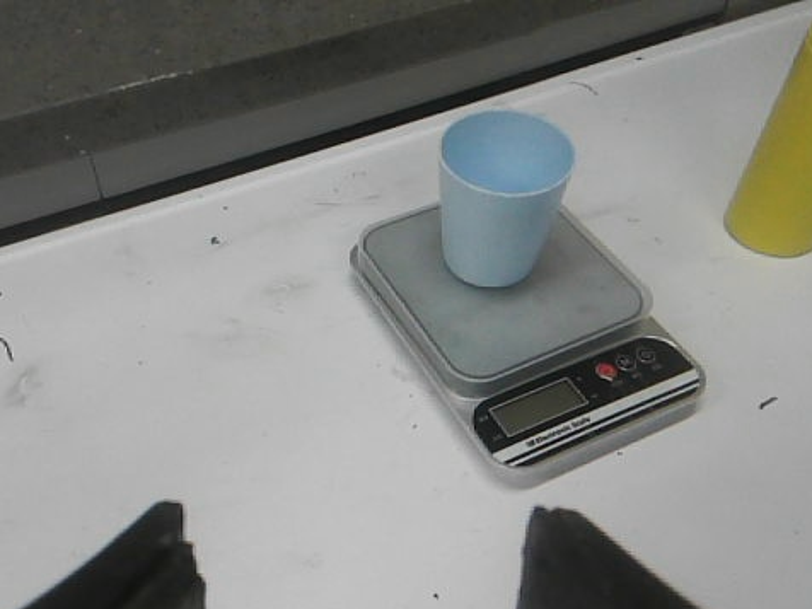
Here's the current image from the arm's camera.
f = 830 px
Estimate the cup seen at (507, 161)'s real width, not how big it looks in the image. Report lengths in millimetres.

64

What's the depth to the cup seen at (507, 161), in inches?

19.5

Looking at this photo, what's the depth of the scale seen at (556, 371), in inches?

19.1

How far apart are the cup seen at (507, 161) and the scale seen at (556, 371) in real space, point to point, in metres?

0.127

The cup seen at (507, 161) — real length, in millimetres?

99

